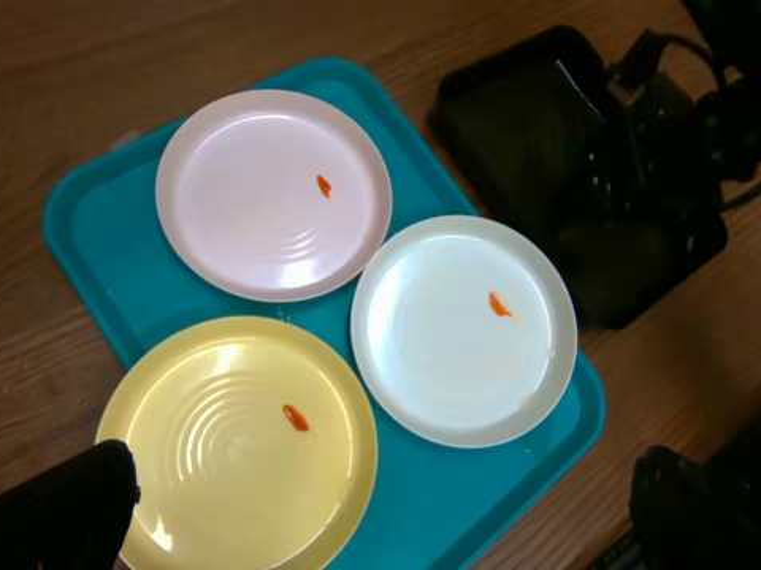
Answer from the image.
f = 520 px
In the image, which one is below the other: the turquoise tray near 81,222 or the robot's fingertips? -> the robot's fingertips
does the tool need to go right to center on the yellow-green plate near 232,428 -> no
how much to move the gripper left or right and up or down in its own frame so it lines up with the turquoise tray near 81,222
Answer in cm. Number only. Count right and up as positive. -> -23.1, -5.6
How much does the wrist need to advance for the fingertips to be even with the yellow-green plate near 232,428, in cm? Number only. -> 21.3
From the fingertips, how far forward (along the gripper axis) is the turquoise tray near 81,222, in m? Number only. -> 0.302
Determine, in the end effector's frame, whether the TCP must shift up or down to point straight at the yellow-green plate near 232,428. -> down
